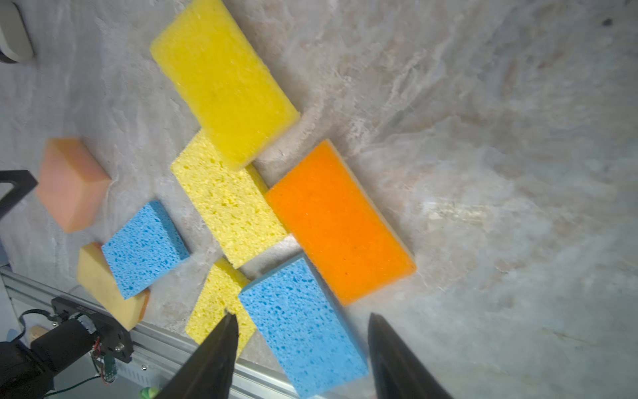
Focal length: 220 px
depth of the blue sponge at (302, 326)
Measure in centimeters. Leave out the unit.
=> 21.2
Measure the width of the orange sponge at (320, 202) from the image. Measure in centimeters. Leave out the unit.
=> 6.9
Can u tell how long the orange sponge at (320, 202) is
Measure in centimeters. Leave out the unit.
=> 11.3
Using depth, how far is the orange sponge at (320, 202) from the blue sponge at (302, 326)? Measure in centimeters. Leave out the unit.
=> 11.5
